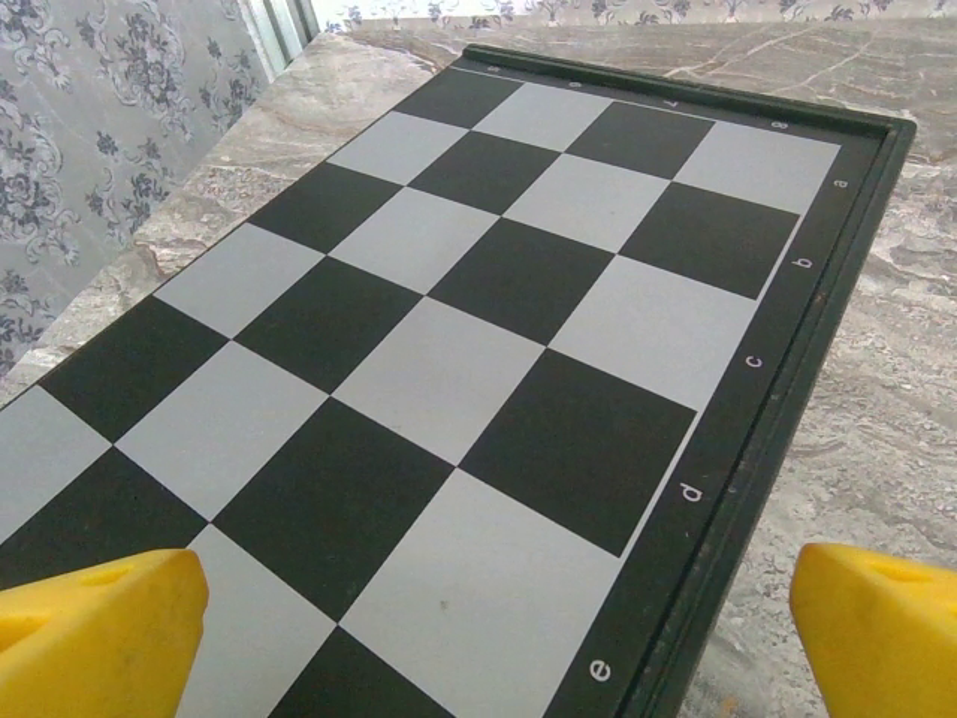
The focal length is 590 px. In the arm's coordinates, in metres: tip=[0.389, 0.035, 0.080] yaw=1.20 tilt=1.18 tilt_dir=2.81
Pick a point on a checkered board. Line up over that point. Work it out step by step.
Checkered board: pixel (437, 415)
Where the gripper would land: (504, 624)
Gap right in the picture ≈ -0.015 m
Gap up in the picture ≈ 0.048 m
Picture right, in the arm's axes = (cos(yaw), sin(yaw)) = (cos(1.20), sin(1.20)) = (0.362, 0.932)
Picture up, in the arm's axes = (-sin(yaw), cos(yaw)) = (-0.932, 0.362)
Move = gap right × picture right + gap up × picture up = -0.015 × (0.362, 0.932) + 0.048 × (-0.932, 0.362) = (-0.050, 0.003) m
Target = tip + move = (0.389, 0.035) + (-0.050, 0.003) = (0.339, 0.038) m
Distance to move = √((-0.050)² + 0.003²) = 0.050 m
Lined up before moving (within 0.02 m)? 0.050 ≥ 0.02, so no
